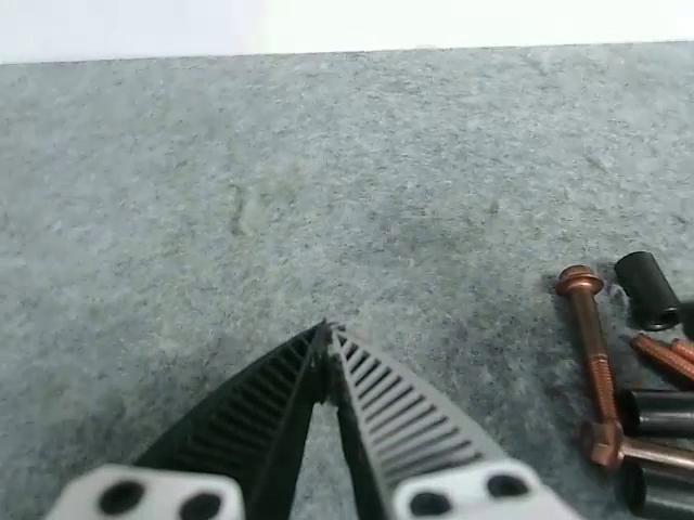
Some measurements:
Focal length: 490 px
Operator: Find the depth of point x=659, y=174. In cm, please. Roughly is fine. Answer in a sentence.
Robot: It's about 29 centimeters away.
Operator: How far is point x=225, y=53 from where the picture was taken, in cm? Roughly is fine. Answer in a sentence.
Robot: That's 42 centimeters.
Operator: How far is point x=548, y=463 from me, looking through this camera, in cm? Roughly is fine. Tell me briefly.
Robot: About 18 centimeters from the camera.
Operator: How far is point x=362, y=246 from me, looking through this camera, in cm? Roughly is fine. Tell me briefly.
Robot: Around 26 centimeters.
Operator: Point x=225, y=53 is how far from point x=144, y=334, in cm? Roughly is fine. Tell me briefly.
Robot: 28 centimeters
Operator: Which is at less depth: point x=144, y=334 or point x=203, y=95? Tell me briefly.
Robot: Point x=144, y=334, by the look of it.
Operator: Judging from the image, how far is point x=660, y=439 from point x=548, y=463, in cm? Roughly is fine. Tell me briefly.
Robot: Approximately 4 centimeters.
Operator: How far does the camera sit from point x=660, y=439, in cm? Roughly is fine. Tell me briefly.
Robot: Maybe 18 centimeters.
